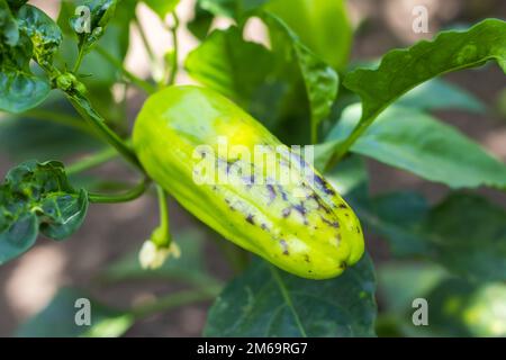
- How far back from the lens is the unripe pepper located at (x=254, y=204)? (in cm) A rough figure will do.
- Approx. 38 centimeters
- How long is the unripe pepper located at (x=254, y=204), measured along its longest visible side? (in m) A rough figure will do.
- Approx. 0.09 meters
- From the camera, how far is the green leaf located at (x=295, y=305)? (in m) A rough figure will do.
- Approx. 0.44 meters
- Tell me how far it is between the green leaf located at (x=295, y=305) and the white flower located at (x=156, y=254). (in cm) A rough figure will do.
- Approx. 6 centimeters
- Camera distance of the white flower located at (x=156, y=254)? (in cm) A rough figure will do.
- Approx. 43 centimeters
